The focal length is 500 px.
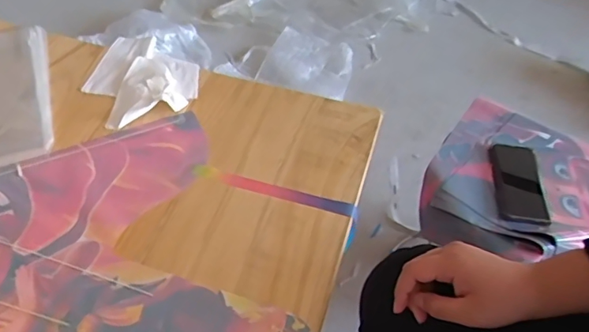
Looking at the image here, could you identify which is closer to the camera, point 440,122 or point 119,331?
point 119,331

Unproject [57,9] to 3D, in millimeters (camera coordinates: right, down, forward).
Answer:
(-920, -608, 1958)

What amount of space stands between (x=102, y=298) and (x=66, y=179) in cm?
20.0

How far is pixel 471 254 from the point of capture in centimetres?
49.5

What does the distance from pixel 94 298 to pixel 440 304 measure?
39.0 cm

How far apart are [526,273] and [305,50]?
1243 mm

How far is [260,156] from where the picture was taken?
0.744 meters

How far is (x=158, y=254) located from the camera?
62.9cm

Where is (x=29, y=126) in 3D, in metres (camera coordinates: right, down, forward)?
(-0.385, -0.058, 0.733)

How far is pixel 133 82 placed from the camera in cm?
81.3

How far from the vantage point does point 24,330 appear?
1.838 feet

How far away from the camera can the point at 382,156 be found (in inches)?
55.57

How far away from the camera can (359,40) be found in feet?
5.504

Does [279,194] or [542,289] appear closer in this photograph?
[542,289]

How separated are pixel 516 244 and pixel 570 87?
3.284 feet

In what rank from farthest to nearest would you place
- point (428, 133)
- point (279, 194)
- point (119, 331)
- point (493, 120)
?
point (428, 133), point (493, 120), point (279, 194), point (119, 331)

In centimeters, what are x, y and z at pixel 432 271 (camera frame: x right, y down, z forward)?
(13.4, 10.3, 49.3)

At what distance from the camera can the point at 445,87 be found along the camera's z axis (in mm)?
1562

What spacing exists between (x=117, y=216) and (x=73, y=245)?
6.3cm

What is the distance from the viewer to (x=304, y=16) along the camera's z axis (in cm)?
173.9

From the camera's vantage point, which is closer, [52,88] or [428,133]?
[52,88]

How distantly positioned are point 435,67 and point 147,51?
1.023m

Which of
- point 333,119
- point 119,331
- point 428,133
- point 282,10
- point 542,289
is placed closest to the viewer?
point 542,289
